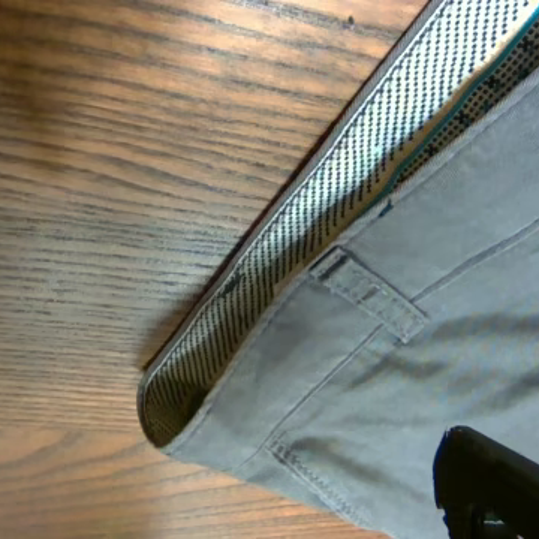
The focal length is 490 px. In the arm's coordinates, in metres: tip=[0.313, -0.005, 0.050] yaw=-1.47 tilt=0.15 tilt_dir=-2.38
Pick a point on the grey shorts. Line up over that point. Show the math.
Grey shorts: pixel (449, 291)
Spot straight below the gripper: (188, 273)
Gap right in the picture ≈ 0.075 m
Gap up in the picture ≈ -0.001 m
Picture right, in the arm's axes = (cos(yaw), sin(yaw)) = (cos(-1.47), sin(-1.47)) = (0.101, -0.995)
Picture up, in the arm's axes = (-sin(yaw), cos(yaw)) = (0.995, 0.101)
Move = gap right * picture right + gap up * picture up = 0.075 * (0.101, -0.995) + (-0.001) * (0.995, 0.101) = (0.007, -0.075) m
Goal = tip + move = (0.313, -0.005) + (0.007, -0.075) = (0.320, -0.080) m
Distance to move = sqrt(0.007^2 + (-0.075)^2) = 0.075 m
Lined up to begin with (within 0.02 m)? 0.075 >= 0.02, so no
